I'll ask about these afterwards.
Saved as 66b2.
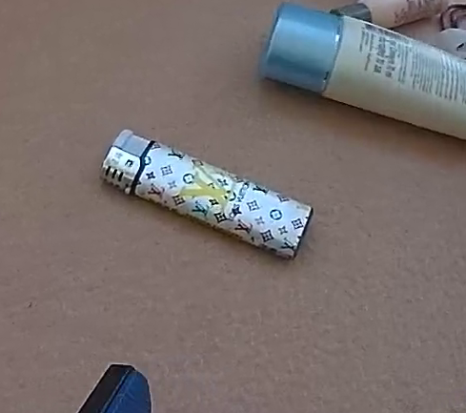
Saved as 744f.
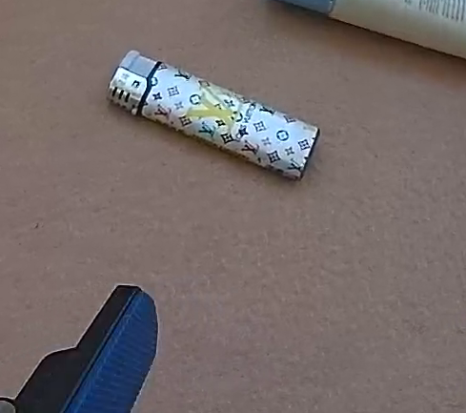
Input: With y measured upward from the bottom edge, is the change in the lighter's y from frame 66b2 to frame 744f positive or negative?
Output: positive
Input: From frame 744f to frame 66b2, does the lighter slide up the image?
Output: no
